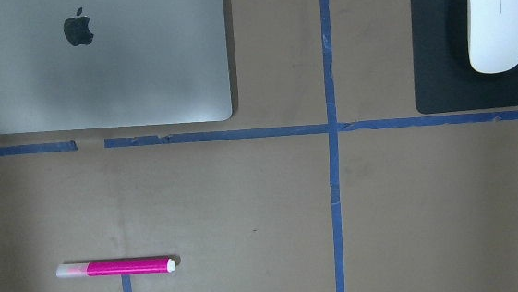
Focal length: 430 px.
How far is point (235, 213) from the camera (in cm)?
48.4
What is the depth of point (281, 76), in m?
0.457
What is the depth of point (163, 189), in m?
0.480
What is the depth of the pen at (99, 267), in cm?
50.7
